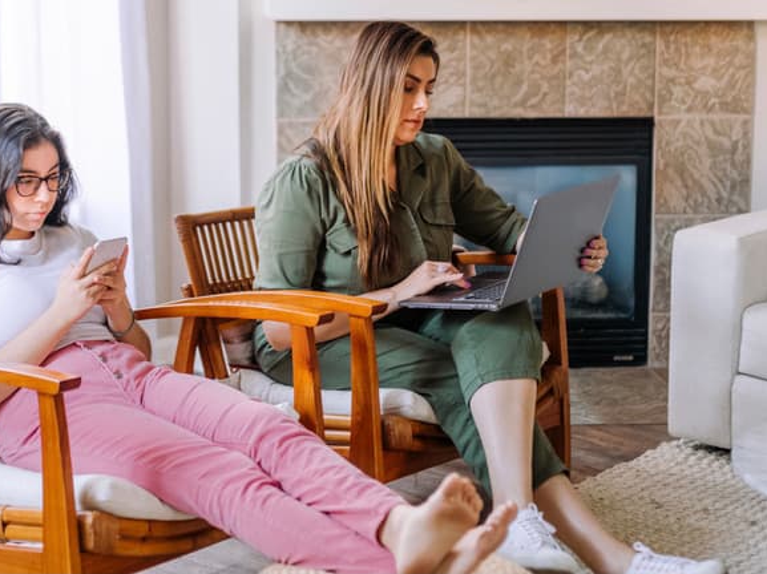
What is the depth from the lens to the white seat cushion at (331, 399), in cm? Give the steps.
Edges: (229, 384), (434, 412)
Real size parallel to the image plane ≈ 38.6 cm
Size in pixels = sqrt((434 - 229)^2 + (412 - 384)^2) = 207 px
Focal length ≈ 1290 px
Depth = focal length * real size / size in pixels = 1290 * 38.6 / 207 = 240.6 cm
